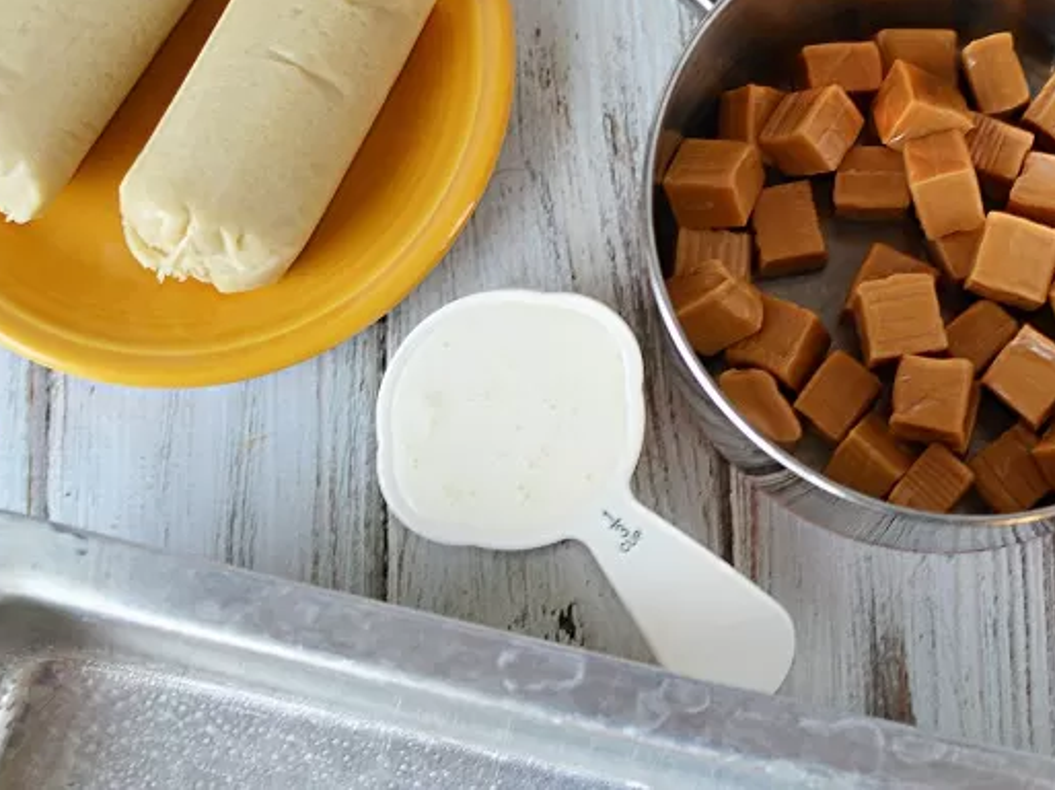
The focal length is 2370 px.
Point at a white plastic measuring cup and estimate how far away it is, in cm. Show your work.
Location: (560, 472)
Edges: (416, 328), (778, 686)
Span in pixels = sqrt((778 - 416)^2 + (686 - 328)^2) = 509 px
Physical span ≈ 13.3 cm
Distance = focal length * physical span / span in pixels = 2370 * 13.3 / 509 = 61.9 cm
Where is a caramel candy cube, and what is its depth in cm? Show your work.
Location: (784, 342)
Edges: (726, 358), (827, 330)
Span in pixels = sqrt((827 - 726)^2 + (358 - 330)^2) = 105 px
Physical span ≈ 2.7 cm
Distance = focal length * physical span / span in pixels = 2370 * 2.7 / 105 = 60.9 cm
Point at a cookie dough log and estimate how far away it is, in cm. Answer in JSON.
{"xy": [73, 15], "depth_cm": 61.8}
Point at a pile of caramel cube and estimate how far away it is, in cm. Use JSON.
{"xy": [975, 247], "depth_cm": 62.9}
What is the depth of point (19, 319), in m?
0.617
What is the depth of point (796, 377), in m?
0.621
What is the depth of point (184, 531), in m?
0.640
